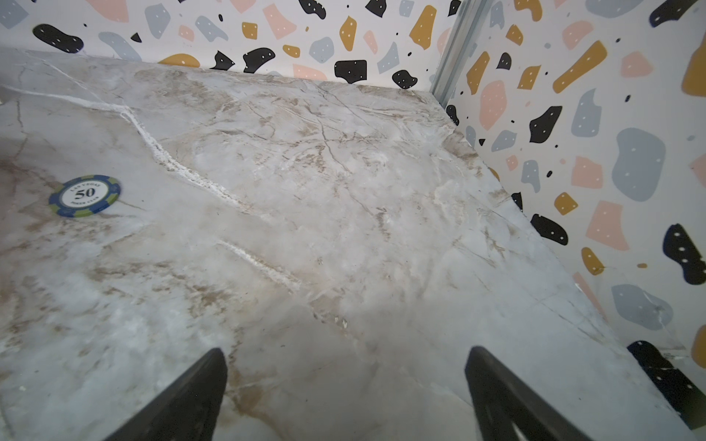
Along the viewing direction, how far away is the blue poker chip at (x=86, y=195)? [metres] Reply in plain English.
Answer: Along the camera's viewing axis, the blue poker chip at (x=86, y=195) is 0.178 meters out.
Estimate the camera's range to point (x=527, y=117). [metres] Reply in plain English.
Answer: The estimated depth of point (x=527, y=117) from the camera is 0.315 meters.
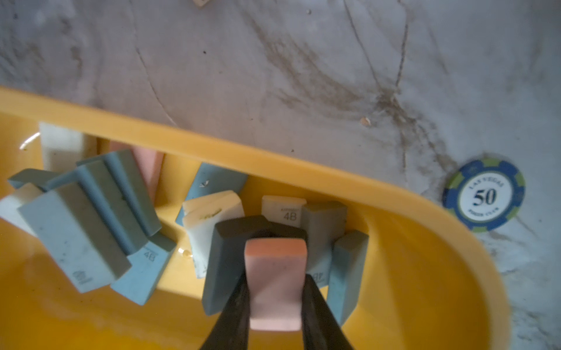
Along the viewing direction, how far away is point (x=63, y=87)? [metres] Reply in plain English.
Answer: Along the camera's viewing axis, point (x=63, y=87) is 0.113 meters out.
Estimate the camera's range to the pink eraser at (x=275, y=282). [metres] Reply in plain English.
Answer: The estimated depth of the pink eraser at (x=275, y=282) from the camera is 0.083 meters.
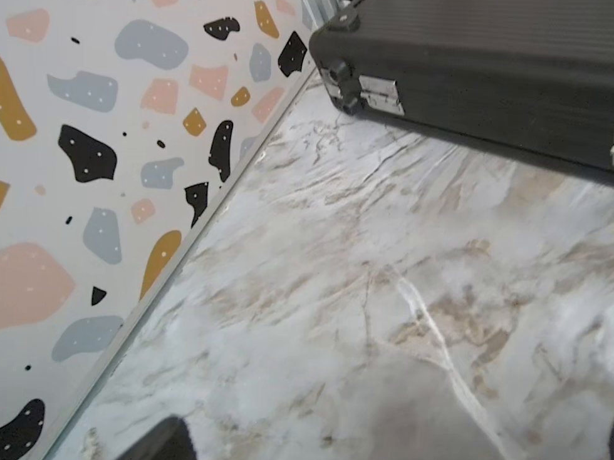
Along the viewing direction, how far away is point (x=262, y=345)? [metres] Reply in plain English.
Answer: Along the camera's viewing axis, point (x=262, y=345) is 0.232 meters out.
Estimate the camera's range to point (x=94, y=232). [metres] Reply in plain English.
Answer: The estimated depth of point (x=94, y=232) from the camera is 0.358 meters.
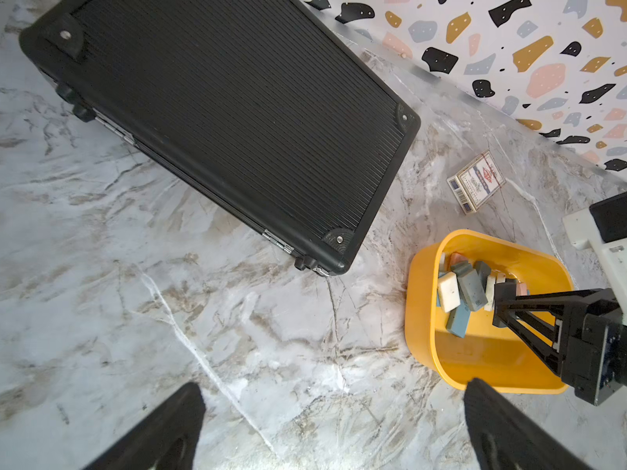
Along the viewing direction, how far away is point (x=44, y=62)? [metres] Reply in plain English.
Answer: Along the camera's viewing axis, point (x=44, y=62) is 0.212 meters out.
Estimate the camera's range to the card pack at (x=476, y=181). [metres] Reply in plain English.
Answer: The estimated depth of the card pack at (x=476, y=181) from the camera is 0.372 meters.
